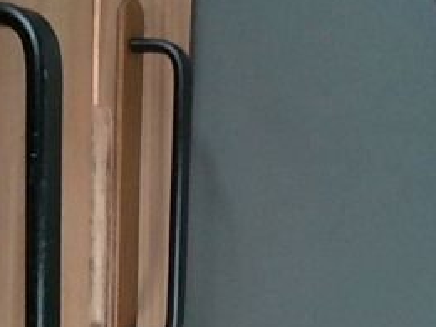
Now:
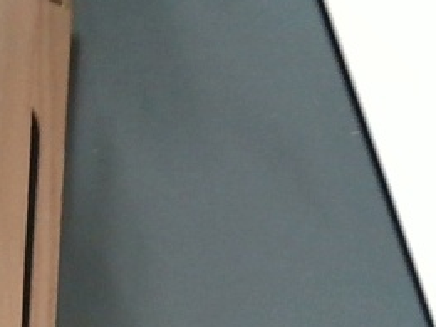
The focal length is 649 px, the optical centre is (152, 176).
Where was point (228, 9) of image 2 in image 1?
out of view
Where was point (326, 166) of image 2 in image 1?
[429, 99]
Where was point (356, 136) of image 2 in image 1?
out of view
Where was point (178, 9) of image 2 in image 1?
out of view
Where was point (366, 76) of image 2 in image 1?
out of view
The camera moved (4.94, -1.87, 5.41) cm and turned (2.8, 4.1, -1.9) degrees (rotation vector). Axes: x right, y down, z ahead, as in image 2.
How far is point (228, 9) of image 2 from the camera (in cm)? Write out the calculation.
In image 1: out of view, so can't triangulate
Depth by eye ≈ 38.8 cm
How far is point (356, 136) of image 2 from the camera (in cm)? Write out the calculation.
In image 1: out of view, so can't triangulate
Depth by eye ≈ 37.2 cm
